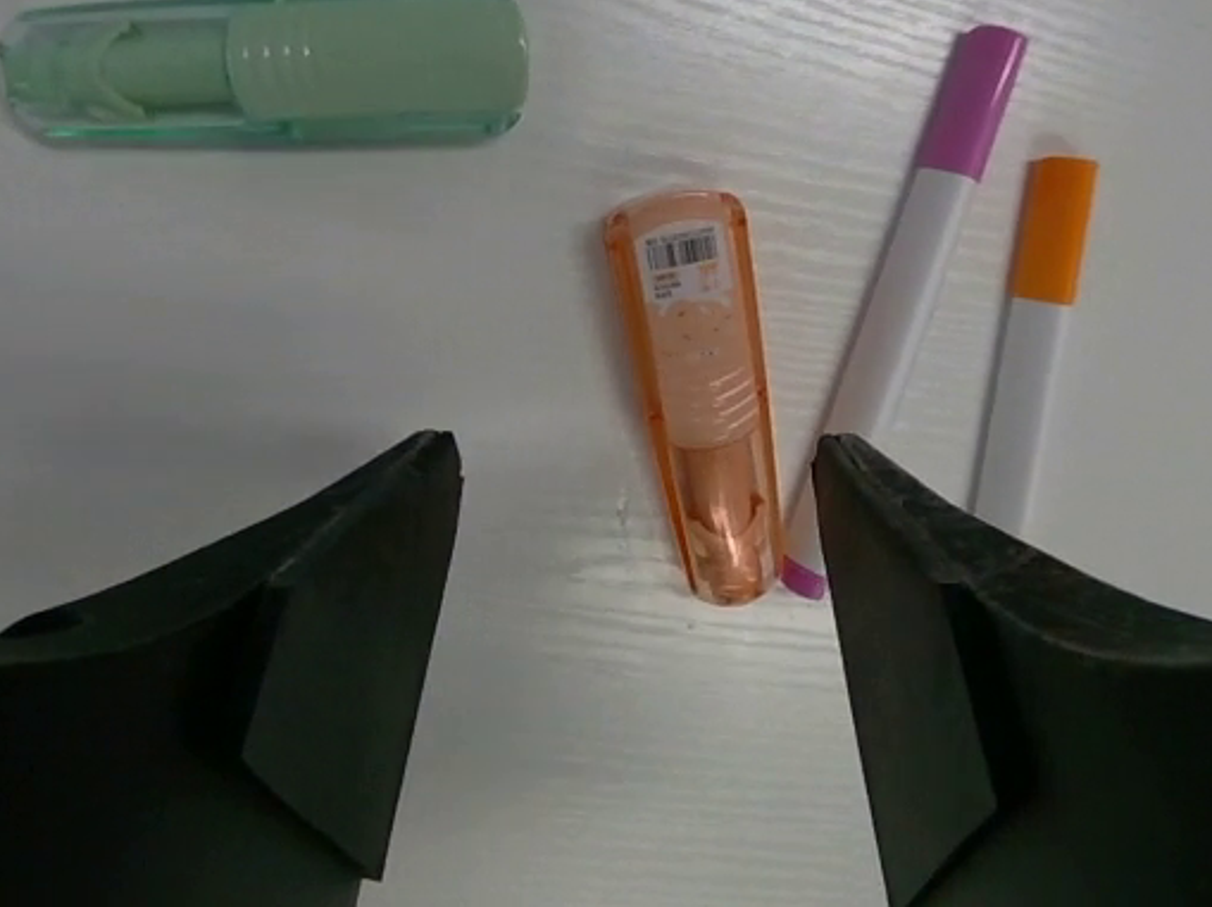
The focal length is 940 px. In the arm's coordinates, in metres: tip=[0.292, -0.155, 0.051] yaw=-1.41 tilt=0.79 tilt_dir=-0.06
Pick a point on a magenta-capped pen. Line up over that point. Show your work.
Magenta-capped pen: at (986, 55)
Where the gripper would land: (599, 407)
Offset right in the picture ≈ 0.077 m
Offset up in the picture ≈ 0.069 m
Picture right, in the arm's axes = (cos(yaw), sin(yaw)) = (cos(-1.41), sin(-1.41)) = (0.160, -0.987)
Picture up, in the arm's axes = (-sin(yaw), cos(yaw)) = (0.987, 0.160)
Move = offset right × picture right + offset up × picture up = 0.077 × (0.160, -0.987) + 0.069 × (0.987, 0.160) = (0.080, -0.065) m
Goal = tip + move = (0.292, -0.155) + (0.080, -0.065) = (0.372, -0.220) m
Distance to move = √(0.080² + (-0.065)²) = 0.103 m
Lined up before the move (within 0.02 m)? 0.103 ≥ 0.02, so no
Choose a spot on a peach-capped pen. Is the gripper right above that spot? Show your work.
Peach-capped pen: at (1060, 182)
Where the gripper would land: (599, 407)
Offset right in the picture ≈ 0.095 m
Offset up in the picture ≈ 0.044 m
Picture right, in the arm's axes = (cos(yaw), sin(yaw)) = (cos(-1.41), sin(-1.41)) = (0.160, -0.987)
Picture up, in the arm's axes = (-sin(yaw), cos(yaw)) = (0.987, 0.160)
Move = offset right × picture right + offset up × picture up = 0.095 × (0.160, -0.987) + 0.044 × (0.987, 0.160) = (0.059, -0.087) m
Goal = tip + move = (0.292, -0.155) + (0.059, -0.087) = (0.351, -0.242) m
Distance to move = √(0.059² + (-0.087)²) = 0.105 m
Lined up (within 0.02 m)? 0.105 ≥ 0.02, so no
